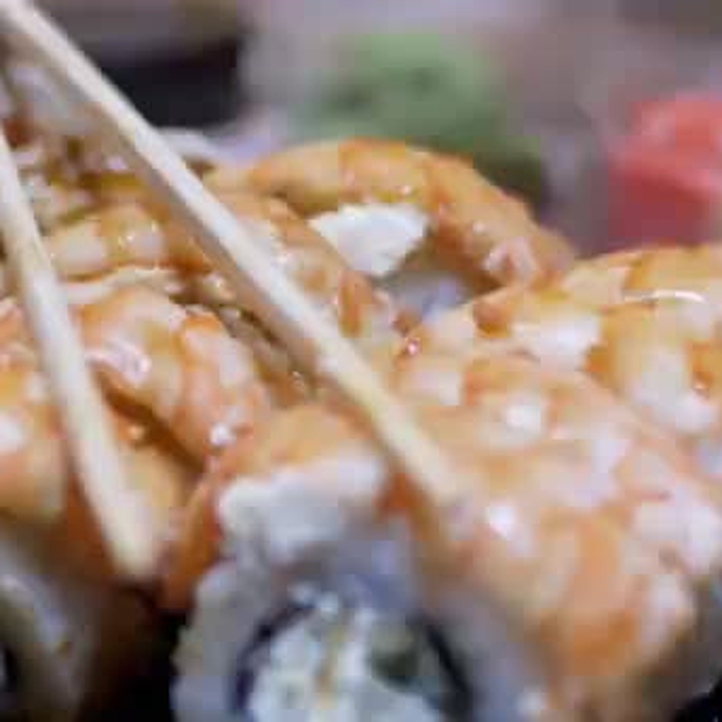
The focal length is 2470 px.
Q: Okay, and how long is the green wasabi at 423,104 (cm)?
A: 3.2
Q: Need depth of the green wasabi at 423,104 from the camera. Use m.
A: 0.350
